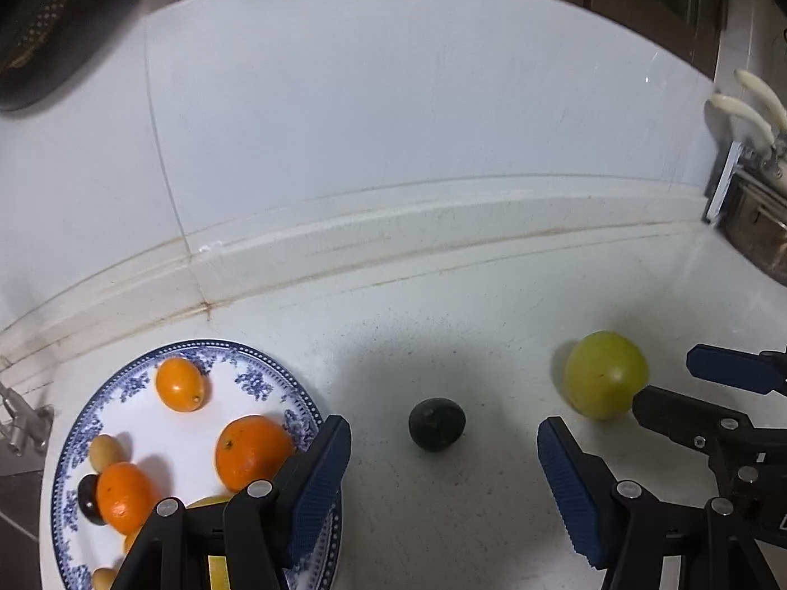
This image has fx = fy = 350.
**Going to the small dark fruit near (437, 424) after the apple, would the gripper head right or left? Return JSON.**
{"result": "left"}

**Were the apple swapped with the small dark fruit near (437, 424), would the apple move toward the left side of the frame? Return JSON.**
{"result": "yes"}

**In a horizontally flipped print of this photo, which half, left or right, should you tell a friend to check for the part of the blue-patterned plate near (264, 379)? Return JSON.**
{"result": "right"}

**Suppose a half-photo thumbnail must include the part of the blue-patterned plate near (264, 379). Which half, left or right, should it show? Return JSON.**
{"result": "left"}

